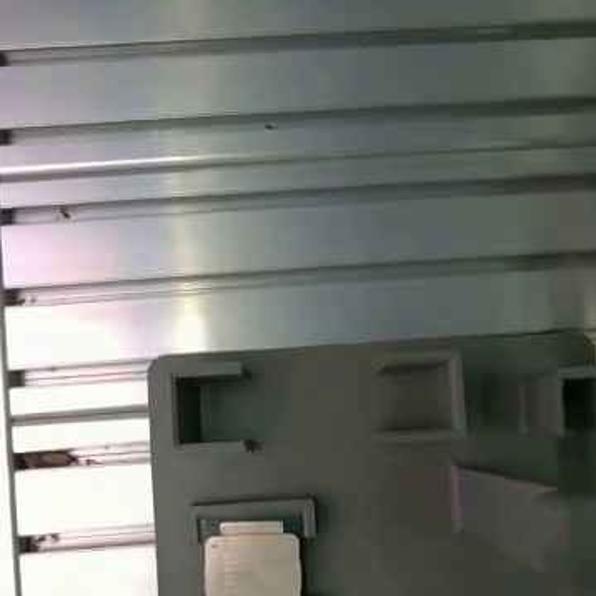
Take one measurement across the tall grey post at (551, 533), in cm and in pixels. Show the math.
Real size ≈ 2.5 cm
Endpoints: (545, 577), (558, 490)
Apparent size = √((558 - 545)² + (577 - 490)²) = 88 px
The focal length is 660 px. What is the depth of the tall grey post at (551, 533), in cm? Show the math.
Distance from the camera = focal length · real size / apparent size = 660 · 2.5 / 88 = 18.8 cm
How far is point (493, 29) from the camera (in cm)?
33.3
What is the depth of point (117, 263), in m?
0.319
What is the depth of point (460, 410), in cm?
27.8
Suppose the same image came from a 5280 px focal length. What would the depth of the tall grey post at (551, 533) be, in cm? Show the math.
Distance from the camera = focal length · real size / apparent size = 5280 · 2.5 / 88 = 150.0 cm
